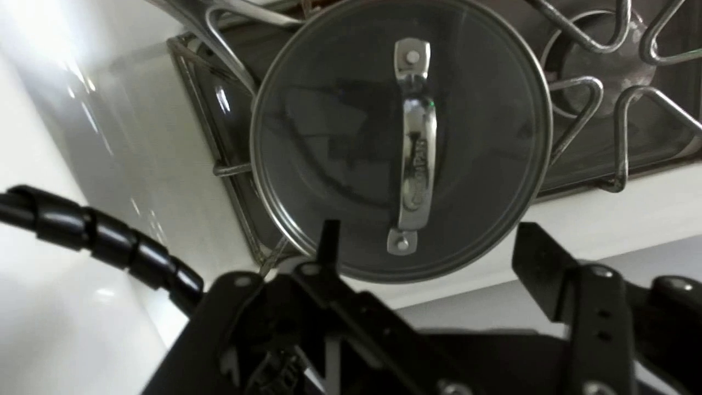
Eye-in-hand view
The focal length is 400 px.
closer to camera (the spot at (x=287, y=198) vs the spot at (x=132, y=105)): The spot at (x=287, y=198).
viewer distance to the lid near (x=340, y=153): 0.235 m.
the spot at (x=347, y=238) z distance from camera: 0.249 m.
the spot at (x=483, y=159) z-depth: 0.237 m.
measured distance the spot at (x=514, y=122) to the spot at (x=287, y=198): 0.140 m.
